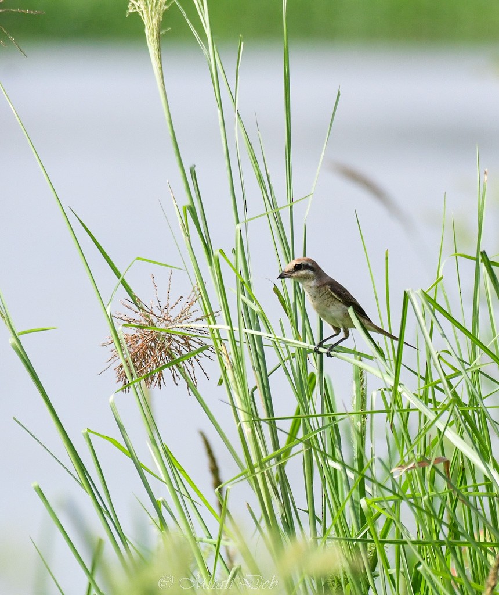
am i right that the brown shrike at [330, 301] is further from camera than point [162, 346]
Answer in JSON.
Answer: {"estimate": true}
